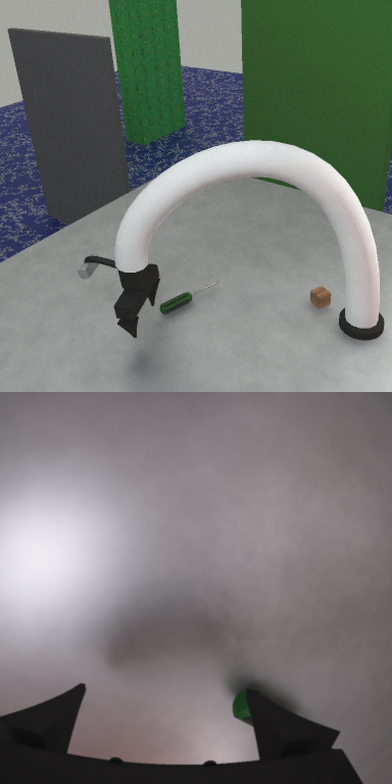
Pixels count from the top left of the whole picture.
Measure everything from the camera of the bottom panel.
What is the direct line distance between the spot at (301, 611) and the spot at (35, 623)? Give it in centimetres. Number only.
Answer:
17.4
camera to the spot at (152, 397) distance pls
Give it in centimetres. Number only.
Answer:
11.0
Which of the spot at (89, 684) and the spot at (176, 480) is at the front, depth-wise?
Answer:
spot at (176, 480)
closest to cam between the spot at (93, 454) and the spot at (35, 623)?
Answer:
spot at (93, 454)
